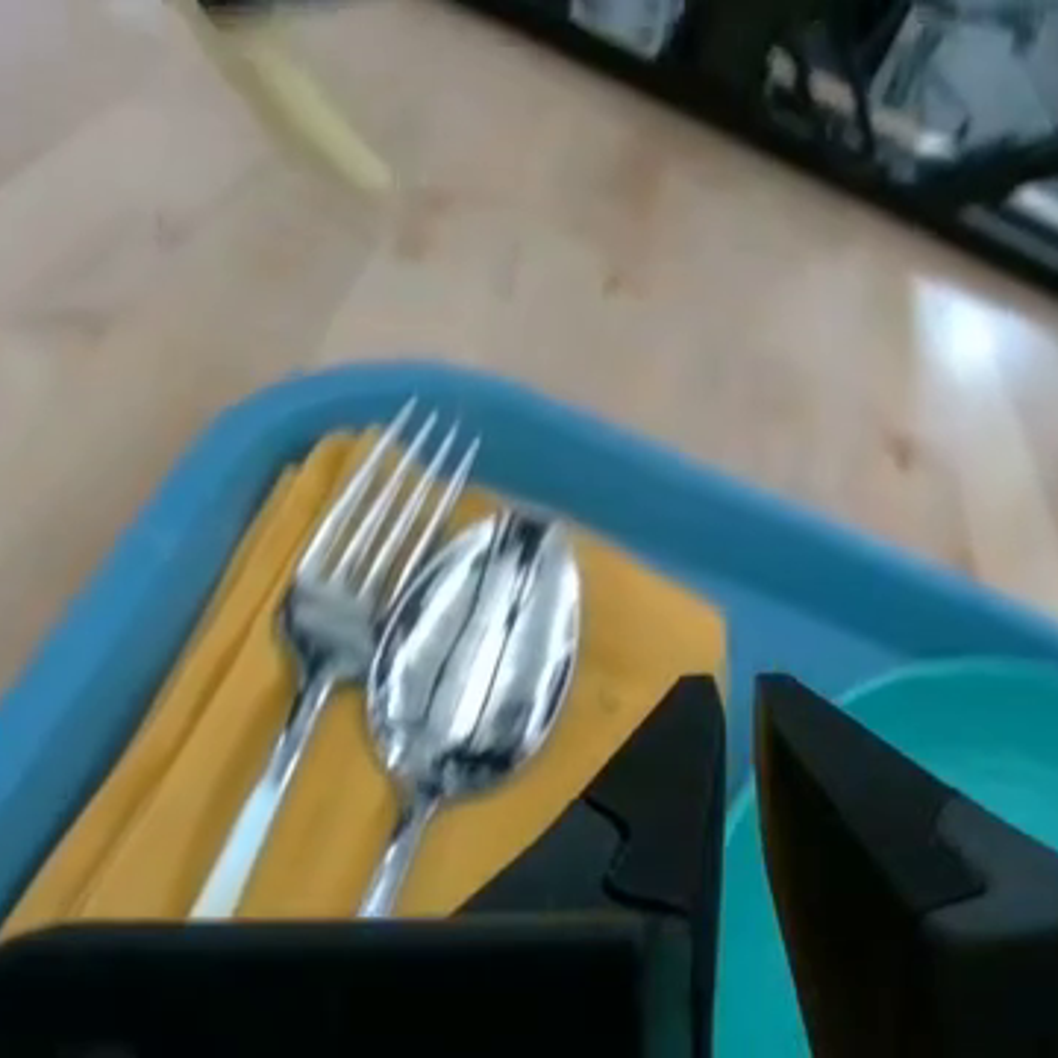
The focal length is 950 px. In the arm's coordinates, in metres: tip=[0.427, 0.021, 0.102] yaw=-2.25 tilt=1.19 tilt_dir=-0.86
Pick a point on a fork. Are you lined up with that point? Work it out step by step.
Fork: pixel (333, 601)
Going straight down, the gripper lands at: (462, 1008)
Offset right in the image ~ -0.044 m
Offset up in the image ~ 0.070 m
Image right, in the arm's axes = (cos(yaw), sin(yaw)) = (cos(-2.25), sin(-2.25)) = (-0.628, -0.778)
Image up, in the arm's axes = (-sin(yaw), cos(yaw)) = (0.778, -0.628)
Move = offset right * image right + offset up * image up = -0.044 * (-0.628, -0.778) + 0.070 * (0.778, -0.628) = (0.082, -0.010) m
New position = tip + move = (0.427, 0.021) + (0.082, -0.010) = (0.509, 0.011) m
Distance to move = sqrt(0.082**2 + (-0.010)**2) = 0.083 m
Lined up (within 0.02 m)? 0.083 >= 0.02, so no
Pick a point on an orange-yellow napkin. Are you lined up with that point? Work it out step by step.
Orange-yellow napkin: pixel (133, 856)
Going straight down, the gripper lands at: (462, 1008)
Offset right in the image ~ -0.062 m
Offset up in the image ~ 0.009 m
Image right, in the arm's axes = (cos(yaw), sin(yaw)) = (cos(-2.25), sin(-2.25)) = (-0.628, -0.778)
Image up, in the arm's axes = (-sin(yaw), cos(yaw)) = (0.778, -0.628)
Move = offset right * image right + offset up * image up = -0.062 * (-0.628, -0.778) + 0.009 * (0.778, -0.628) = (0.046, 0.043) m
New position = tip + move = (0.427, 0.021) + (0.046, 0.043) = (0.473, 0.064) m
Distance to move = sqrt(0.046**2 + 0.043**2) = 0.063 m
Lined up (within 0.02 m)? 0.063 >= 0.02, so no
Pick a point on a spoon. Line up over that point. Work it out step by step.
Spoon: pixel (477, 645)
Going straight down, the gripper lands at: (462, 1008)
Offset right in the image ~ -0.014 m
Offset up in the image ~ 0.060 m
Image right, in the arm's axes = (cos(yaw), sin(yaw)) = (cos(-2.25), sin(-2.25)) = (-0.628, -0.778)
Image up, in the arm's axes = (-sin(yaw), cos(yaw)) = (0.778, -0.628)
Move = offset right * image right + offset up * image up = -0.014 * (-0.628, -0.778) + 0.060 * (0.778, -0.628) = (0.055, -0.027) m
New position = tip + move = (0.427, 0.021) + (0.055, -0.027) = (0.482, -0.006) m
Distance to move = sqrt(0.055**2 + (-0.027)**2) = 0.061 m
Lined up to begin with (within 0.02 m)? 0.061 >= 0.02, so no
